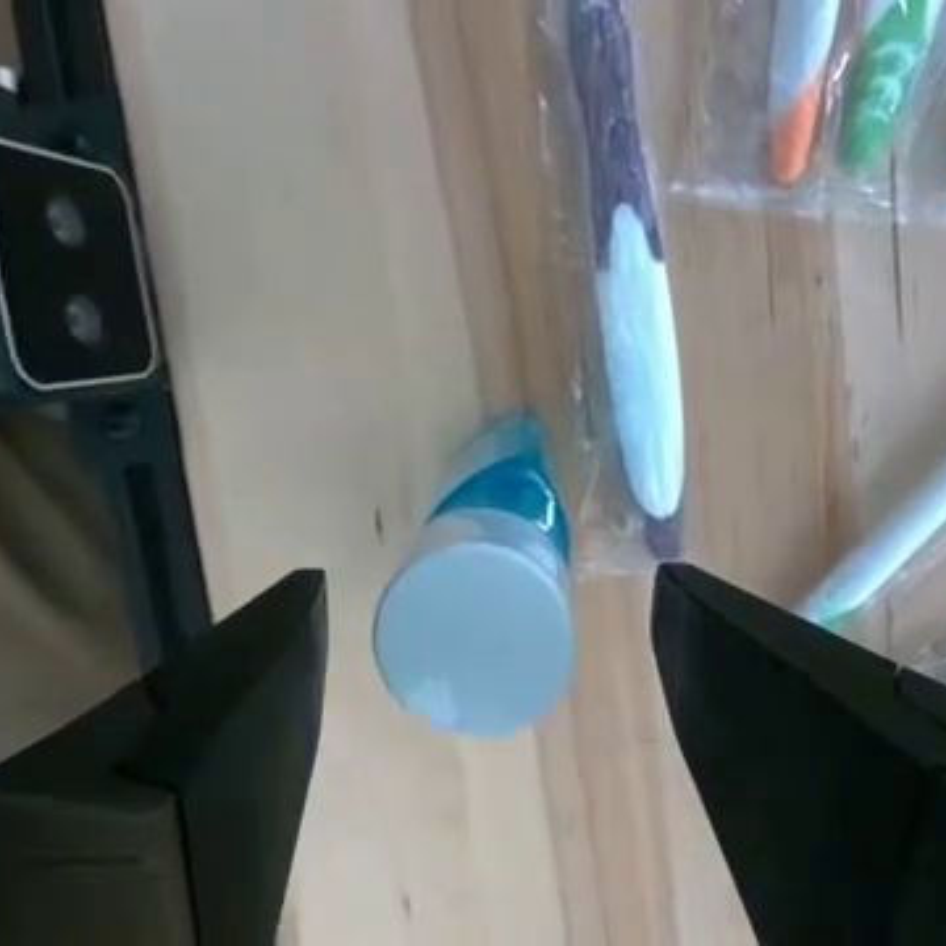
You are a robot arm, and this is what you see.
how far r the fingers from the white cap @ <474, 634> About 0.014 m
